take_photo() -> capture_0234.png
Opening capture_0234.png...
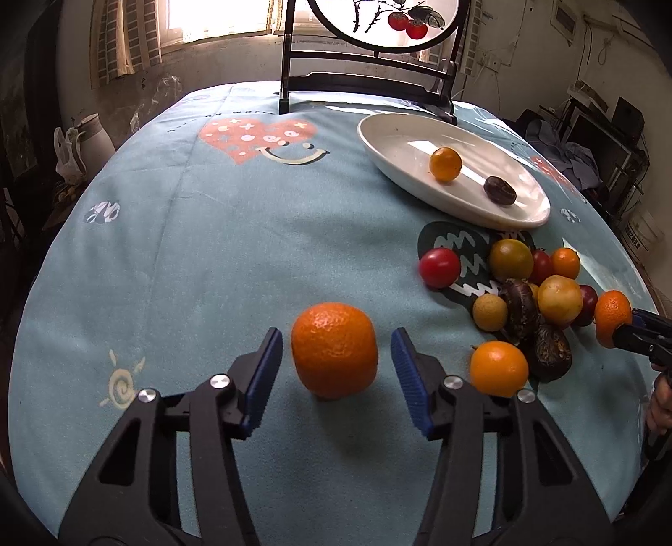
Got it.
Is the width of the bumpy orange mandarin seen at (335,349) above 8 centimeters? No
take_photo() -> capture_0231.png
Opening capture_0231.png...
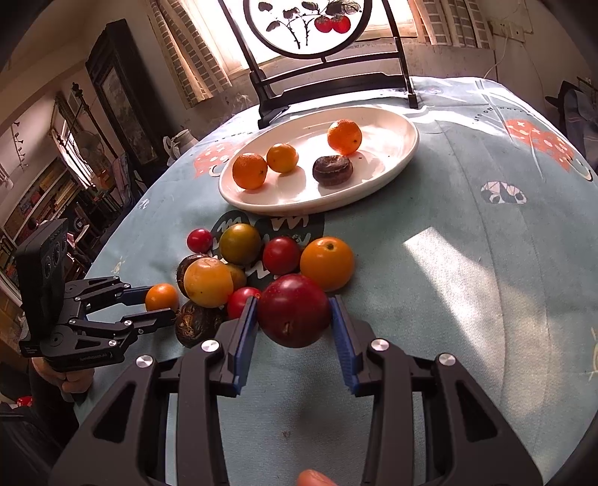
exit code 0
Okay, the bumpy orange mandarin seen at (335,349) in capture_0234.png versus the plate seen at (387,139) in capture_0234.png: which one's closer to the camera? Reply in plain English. The bumpy orange mandarin.
